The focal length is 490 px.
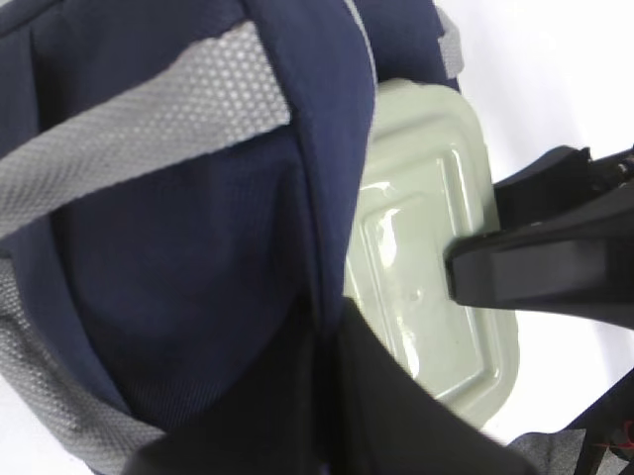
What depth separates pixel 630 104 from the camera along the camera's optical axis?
0.482 m

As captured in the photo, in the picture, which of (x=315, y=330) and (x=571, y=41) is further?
(x=571, y=41)

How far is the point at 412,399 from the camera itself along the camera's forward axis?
7.5 cm

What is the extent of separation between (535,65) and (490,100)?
0.215 feet

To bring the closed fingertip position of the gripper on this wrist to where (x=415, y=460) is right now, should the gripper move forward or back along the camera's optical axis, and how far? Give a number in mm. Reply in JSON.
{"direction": "back", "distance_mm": 64}

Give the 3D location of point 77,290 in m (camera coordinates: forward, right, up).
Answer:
(0.120, -0.058, -0.017)

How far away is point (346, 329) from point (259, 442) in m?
0.041

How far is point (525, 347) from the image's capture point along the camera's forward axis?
1.298 feet

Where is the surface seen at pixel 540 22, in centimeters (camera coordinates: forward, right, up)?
(43.7, 19.8, 17.7)

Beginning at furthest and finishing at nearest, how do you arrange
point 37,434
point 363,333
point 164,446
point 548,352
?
point 548,352 > point 37,434 > point 363,333 > point 164,446

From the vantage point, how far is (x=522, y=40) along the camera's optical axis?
0.425 m

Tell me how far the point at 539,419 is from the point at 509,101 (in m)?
0.261

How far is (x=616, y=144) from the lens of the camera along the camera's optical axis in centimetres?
46.6

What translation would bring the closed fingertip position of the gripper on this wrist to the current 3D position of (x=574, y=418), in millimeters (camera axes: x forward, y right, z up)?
(293, 214, -134)

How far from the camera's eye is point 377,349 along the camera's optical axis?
9.1cm

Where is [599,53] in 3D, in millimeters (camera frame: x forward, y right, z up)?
(468, 269, 159)

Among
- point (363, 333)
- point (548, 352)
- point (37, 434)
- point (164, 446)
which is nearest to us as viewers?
point (164, 446)

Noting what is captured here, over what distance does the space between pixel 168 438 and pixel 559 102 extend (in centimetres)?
46.3

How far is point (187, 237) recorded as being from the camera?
110 millimetres

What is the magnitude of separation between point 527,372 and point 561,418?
5.4 centimetres

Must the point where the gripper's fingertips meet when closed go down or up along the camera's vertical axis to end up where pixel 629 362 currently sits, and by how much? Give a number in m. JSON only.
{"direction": "down", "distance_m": 0.098}

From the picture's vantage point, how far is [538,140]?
422 mm

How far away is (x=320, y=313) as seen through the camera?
102 millimetres

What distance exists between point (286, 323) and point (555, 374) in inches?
15.09

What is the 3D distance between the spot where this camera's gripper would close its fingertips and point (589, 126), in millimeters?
431

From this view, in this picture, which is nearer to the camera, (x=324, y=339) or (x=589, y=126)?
(x=324, y=339)

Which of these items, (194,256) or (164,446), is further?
(194,256)
